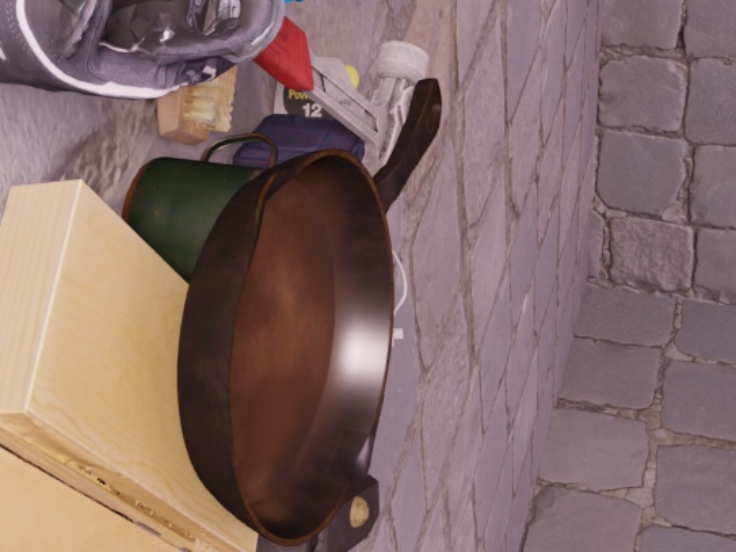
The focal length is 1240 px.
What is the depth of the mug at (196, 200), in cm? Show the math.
Endpoints: (262, 133), (165, 262)
Real size ≈ 9.8 cm
Apparent size = √((262 − 165)² + (262 − 133)²) = 161 px
Distance from the camera = focal length × real size / apparent size = 1240 × 9.8 / 161 = 75.5 cm
